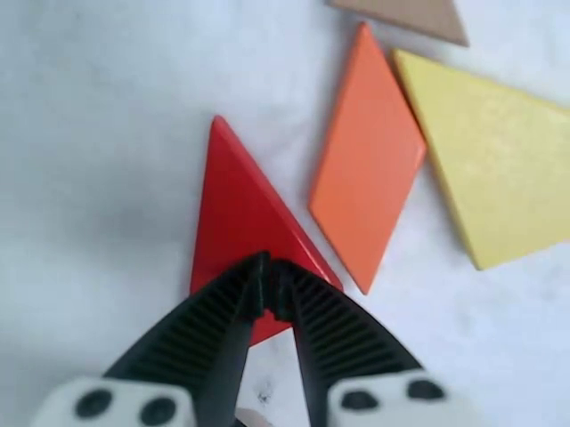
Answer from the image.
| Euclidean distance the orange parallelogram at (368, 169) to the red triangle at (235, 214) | 4.0 centimeters |
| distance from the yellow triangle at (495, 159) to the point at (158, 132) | 8.7 centimeters |
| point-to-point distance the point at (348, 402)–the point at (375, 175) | 5.7 centimeters |
